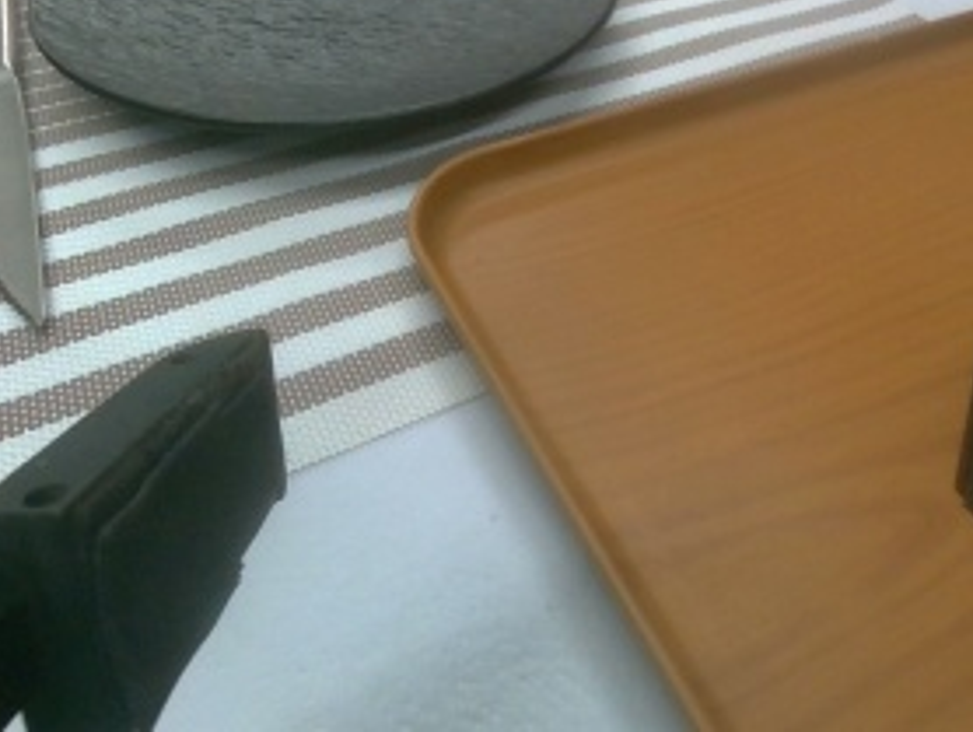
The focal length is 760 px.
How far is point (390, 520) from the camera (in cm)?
16.0
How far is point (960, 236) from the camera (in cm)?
22.3
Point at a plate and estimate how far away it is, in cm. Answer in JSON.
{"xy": [323, 1], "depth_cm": 28.6}
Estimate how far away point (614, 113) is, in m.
0.240
